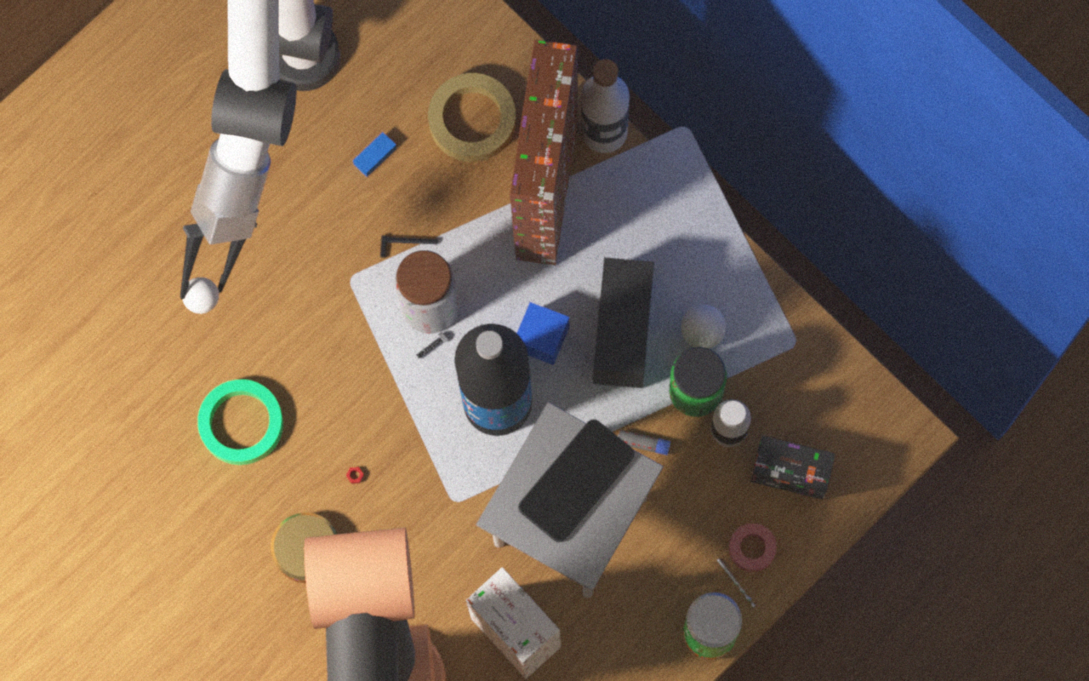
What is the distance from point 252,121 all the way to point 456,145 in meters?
0.58

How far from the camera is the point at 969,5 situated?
423.7 cm

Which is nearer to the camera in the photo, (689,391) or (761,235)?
(689,391)

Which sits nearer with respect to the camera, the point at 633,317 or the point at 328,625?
the point at 328,625

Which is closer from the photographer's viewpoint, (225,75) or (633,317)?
(225,75)

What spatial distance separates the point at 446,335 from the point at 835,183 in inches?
26.15

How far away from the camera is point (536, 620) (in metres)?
3.16

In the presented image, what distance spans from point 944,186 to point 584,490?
0.63m

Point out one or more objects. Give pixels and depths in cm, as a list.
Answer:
- box [544,152]: 316.5 cm
- can [712,626]: 319.5 cm

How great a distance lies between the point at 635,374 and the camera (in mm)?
3316

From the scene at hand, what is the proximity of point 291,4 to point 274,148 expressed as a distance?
0.855 ft

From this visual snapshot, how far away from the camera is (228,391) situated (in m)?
3.37

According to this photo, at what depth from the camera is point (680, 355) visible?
329.0 cm

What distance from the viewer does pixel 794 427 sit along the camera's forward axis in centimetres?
337.6

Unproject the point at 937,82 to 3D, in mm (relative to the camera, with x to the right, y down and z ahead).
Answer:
(462, -304, 3140)

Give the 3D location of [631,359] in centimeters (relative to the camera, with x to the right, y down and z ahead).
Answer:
(10.8, 2.4, 332.0)

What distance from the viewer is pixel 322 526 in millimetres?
3319

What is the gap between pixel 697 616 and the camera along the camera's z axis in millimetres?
3198
